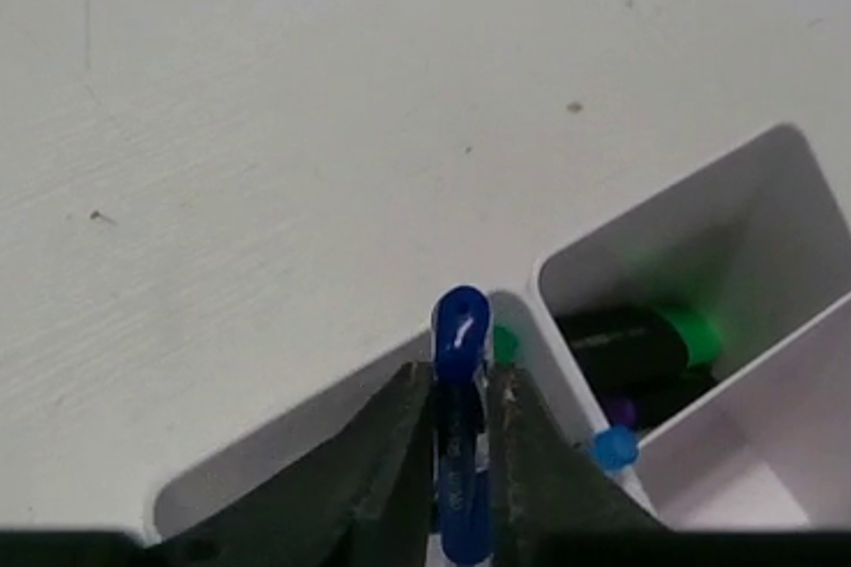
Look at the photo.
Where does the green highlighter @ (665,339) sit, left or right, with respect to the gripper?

Right

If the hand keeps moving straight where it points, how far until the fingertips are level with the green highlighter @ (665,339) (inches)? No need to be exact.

4 in

